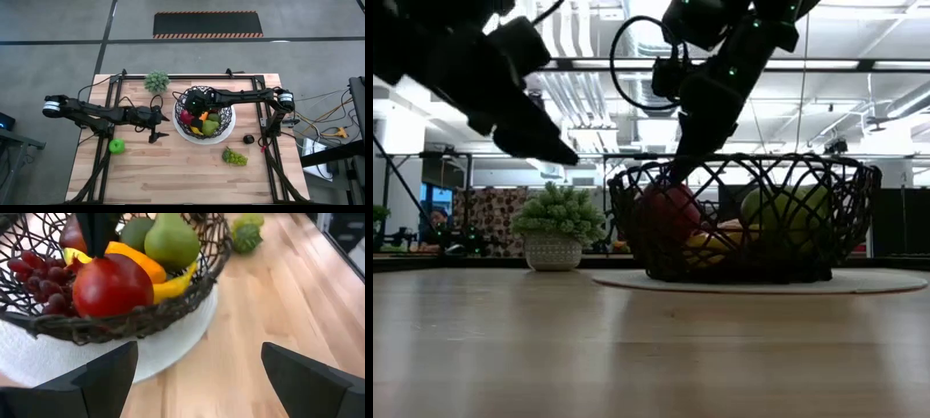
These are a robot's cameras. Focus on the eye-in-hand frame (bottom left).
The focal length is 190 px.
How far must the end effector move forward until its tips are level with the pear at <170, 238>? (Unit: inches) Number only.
6.8
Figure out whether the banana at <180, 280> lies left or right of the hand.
left
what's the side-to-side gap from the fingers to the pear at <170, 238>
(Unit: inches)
1.1 left
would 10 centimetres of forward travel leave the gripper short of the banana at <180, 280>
yes
